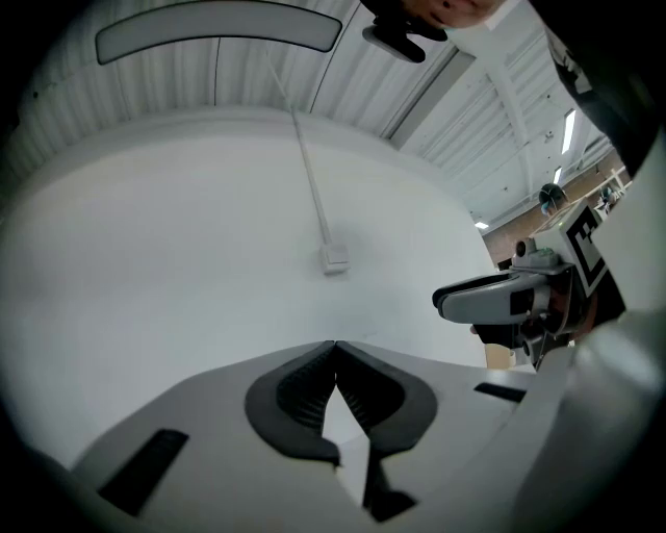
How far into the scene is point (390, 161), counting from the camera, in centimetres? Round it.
101 centimetres
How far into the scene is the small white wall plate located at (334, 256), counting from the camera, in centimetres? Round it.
48 centimetres
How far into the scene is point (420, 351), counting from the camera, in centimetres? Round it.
53 centimetres
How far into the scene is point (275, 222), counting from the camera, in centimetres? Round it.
49 centimetres
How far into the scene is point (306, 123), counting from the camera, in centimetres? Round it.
81 centimetres
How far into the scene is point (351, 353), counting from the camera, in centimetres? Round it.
9 centimetres
